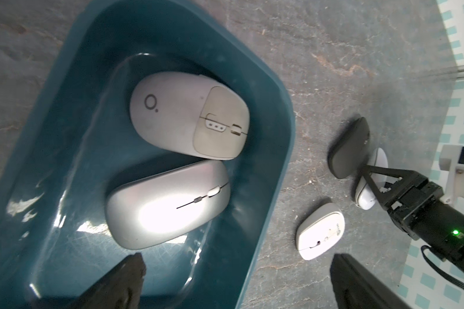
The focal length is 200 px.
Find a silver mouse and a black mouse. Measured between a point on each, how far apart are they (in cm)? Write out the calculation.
Silver mouse: at (158, 207), depth ≈ 16.2 cm
Black mouse: at (349, 150), depth ≈ 30.9 cm
Offset in the image plane ≈ 24.8 cm
Depth offset = 30.9 - 16.2 = 14.7 cm
Straight-line distance = √(offset in the image plane² + depth offset²) = √(24.8² + 14.7²) = 28.8 cm
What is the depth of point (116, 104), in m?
0.157
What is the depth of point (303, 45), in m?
0.259
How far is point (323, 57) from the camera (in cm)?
28.2
